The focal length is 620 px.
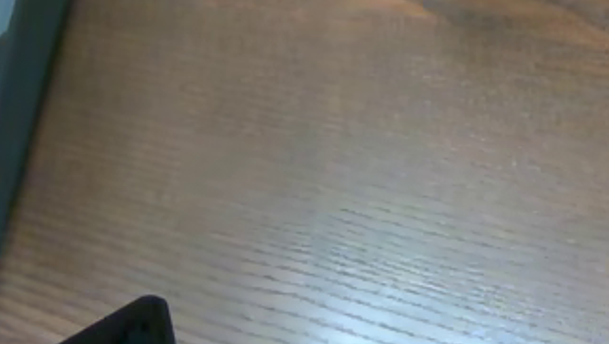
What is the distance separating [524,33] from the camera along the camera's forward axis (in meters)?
0.250

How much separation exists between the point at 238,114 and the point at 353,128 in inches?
2.14

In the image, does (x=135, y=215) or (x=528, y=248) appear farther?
(x=135, y=215)

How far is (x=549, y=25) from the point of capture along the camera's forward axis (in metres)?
0.247

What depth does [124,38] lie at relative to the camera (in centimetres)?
30.6

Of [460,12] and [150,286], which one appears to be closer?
[460,12]

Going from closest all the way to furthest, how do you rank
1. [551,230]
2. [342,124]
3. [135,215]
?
[551,230]
[342,124]
[135,215]

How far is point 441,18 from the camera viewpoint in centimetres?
26.1

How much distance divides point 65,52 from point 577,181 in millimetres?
245

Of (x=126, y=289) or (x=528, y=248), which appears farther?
(x=126, y=289)

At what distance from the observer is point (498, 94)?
256mm

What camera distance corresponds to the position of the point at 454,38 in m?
0.260

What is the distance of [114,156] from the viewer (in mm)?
313

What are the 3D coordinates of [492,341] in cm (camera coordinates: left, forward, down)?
(-8.3, 26.7, 7.4)

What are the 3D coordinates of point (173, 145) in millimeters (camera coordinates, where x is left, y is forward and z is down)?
(59, 304, -13)

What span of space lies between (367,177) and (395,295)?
0.054m

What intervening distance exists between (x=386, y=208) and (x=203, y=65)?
0.107m

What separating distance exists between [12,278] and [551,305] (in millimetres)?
255

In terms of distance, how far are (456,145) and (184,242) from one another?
0.440ft

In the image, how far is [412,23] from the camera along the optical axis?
0.265 meters

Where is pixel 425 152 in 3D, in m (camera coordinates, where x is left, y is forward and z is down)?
(-0.054, 0.268, -0.008)

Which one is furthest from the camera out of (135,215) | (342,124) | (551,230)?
(135,215)

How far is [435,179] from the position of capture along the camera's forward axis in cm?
26.8
